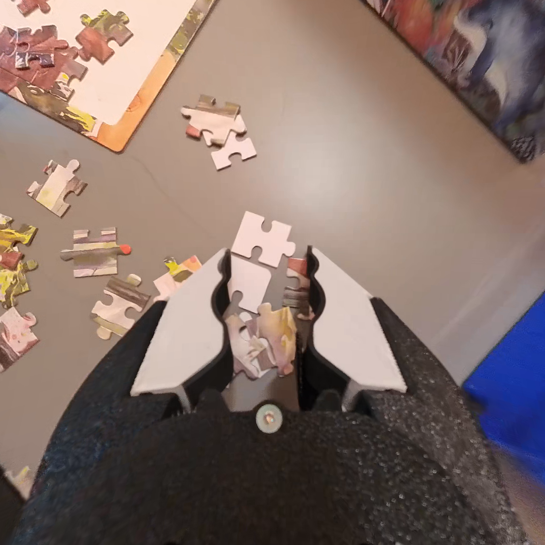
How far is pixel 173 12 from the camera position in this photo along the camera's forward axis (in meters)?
0.180

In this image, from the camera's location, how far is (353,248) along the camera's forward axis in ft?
0.522

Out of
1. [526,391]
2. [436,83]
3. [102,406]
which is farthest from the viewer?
[436,83]

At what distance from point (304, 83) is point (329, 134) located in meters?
0.045

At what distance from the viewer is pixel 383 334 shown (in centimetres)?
7.7

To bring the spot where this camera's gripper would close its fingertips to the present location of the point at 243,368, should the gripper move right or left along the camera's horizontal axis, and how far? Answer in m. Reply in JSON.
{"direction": "left", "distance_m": 0.018}

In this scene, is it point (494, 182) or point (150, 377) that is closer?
point (150, 377)

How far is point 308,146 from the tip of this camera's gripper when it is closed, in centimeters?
8.3

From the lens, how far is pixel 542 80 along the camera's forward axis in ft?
0.437

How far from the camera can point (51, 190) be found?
16.9 centimetres

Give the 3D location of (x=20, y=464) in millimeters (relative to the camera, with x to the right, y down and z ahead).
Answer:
(-166, 127, 151)

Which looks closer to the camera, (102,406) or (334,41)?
(102,406)

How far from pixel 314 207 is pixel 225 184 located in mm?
67

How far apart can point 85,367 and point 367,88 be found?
0.930ft

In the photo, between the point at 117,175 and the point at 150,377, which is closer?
the point at 150,377

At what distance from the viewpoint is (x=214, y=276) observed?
10.5 cm

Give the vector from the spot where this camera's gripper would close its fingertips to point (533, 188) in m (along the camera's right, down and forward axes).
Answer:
(0.182, -0.043, 0.007)

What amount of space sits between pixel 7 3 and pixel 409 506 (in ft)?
1.251

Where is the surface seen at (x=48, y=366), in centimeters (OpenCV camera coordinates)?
(-15.4, 6.4, 15.7)

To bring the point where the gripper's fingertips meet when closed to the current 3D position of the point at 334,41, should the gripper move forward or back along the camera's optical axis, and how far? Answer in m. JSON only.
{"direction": "forward", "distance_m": 0.022}

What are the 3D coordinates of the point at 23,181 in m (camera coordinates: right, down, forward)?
(-0.186, -0.068, 0.171)

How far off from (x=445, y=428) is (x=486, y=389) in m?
0.117

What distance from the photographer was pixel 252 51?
0.176m

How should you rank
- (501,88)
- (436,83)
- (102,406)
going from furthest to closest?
(436,83), (501,88), (102,406)

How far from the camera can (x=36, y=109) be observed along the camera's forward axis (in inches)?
6.93

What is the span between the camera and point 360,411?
2.50 inches

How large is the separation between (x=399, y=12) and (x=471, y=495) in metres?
0.264
